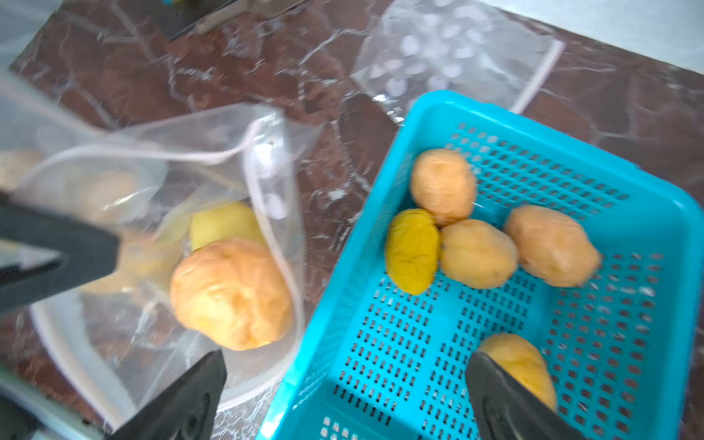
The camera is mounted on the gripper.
Between the point at column 506, row 15 and the point at column 364, row 244, the nearer to the camera turns out to be the point at column 364, row 244.
The camera is separated from the point at column 501, row 256 by 249mm.
The point at column 486, row 131 has a depth from the camera of 245mm.
The picture puts the point at column 503, row 60 at a depth of 370mm.
The range from the camera to the point at column 335, row 125 is 354mm.
